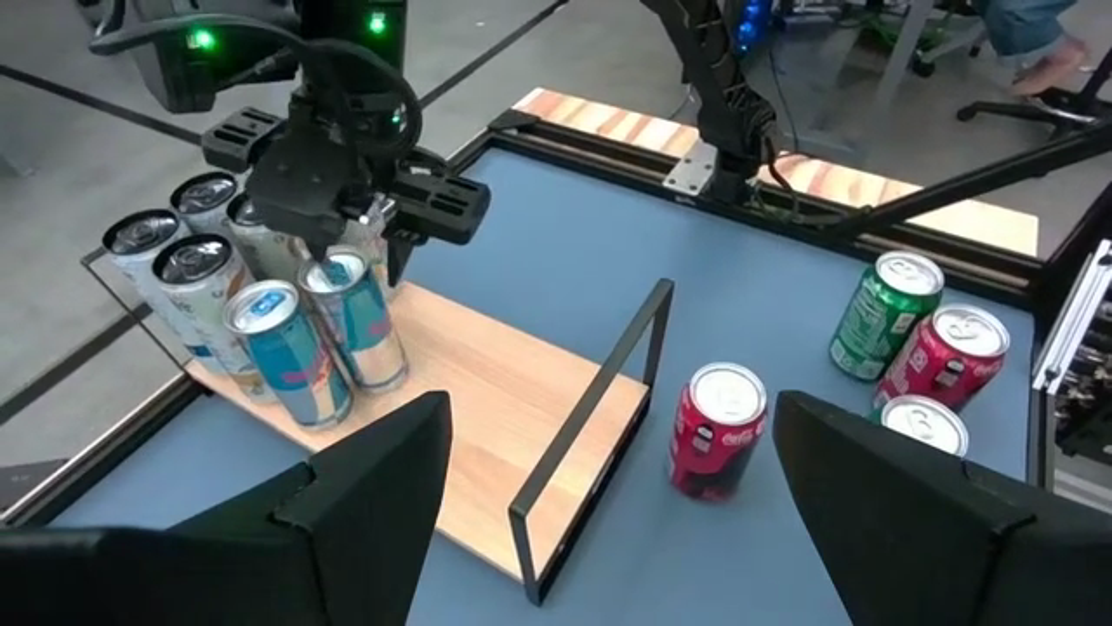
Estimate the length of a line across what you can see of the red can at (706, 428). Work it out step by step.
Real size ~ 6.0 cm
Endpoints: (677, 423), (758, 439)
Apparent size = sqrt((758 - 677)**2 + (439 - 423)**2) = 83 px
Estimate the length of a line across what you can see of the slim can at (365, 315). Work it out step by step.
Real size ~ 5.0 cm
Endpoints: (332, 335), (386, 304)
Apparent size = sqrt((386 - 332)**2 + (335 - 304)**2) = 62 px
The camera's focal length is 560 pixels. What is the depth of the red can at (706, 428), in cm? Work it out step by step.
Distance = focal length * real size / apparent size = 560 * 6.0 / 83 = 40.5 cm
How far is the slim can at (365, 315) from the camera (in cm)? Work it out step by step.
Distance = focal length * real size / apparent size = 560 * 5.0 / 62 = 45.2 cm
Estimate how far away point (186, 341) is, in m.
0.475
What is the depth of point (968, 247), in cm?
65.4
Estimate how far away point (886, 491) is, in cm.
7.5
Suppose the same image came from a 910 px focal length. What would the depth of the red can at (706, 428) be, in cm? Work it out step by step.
Distance = focal length * real size / apparent size = 910 * 6.0 / 83 = 65.8 cm
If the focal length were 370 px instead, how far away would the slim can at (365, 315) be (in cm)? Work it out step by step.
Distance = focal length * real size / apparent size = 370 * 5.0 / 62 = 29.8 cm
